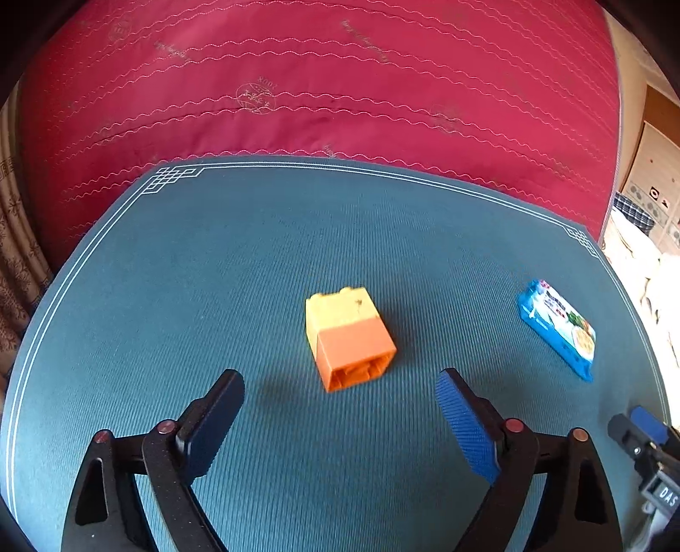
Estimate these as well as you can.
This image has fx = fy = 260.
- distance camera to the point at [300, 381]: 132mm
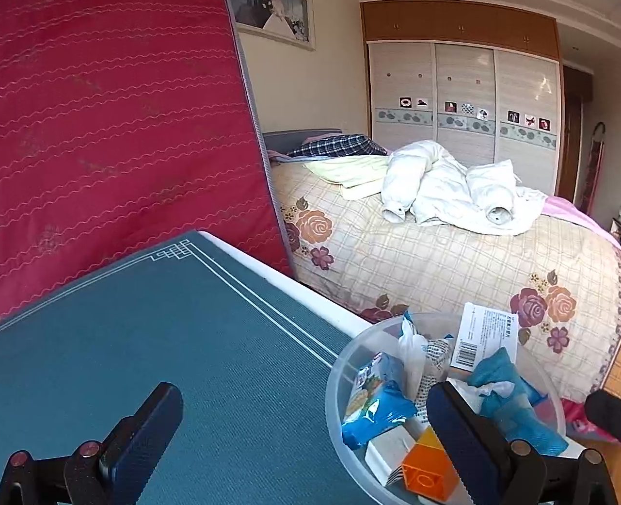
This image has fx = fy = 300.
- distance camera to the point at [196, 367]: 279mm
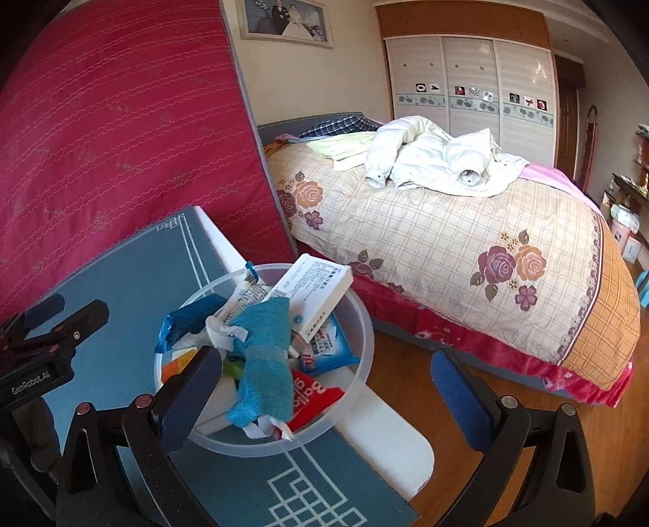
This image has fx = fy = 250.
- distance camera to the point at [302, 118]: 1778mm
